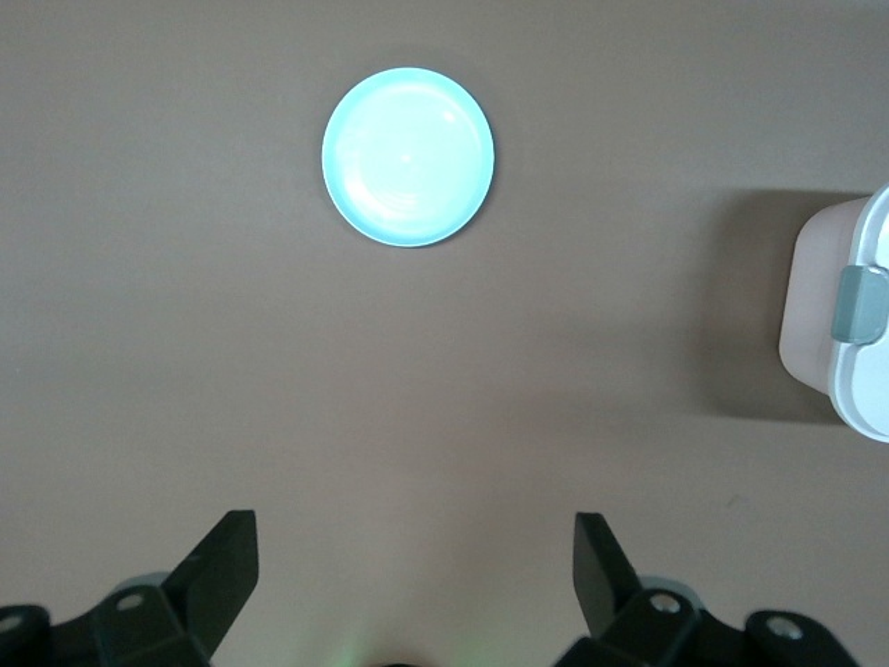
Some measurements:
Query: Would you mind estimating how wide the light blue plate is in inches?
Result: 7.3 in
Query: Between the grey handle located at column 848, row 314 and the light blue plate located at column 409, row 157, how far is it in inches?
Result: 17.3 in
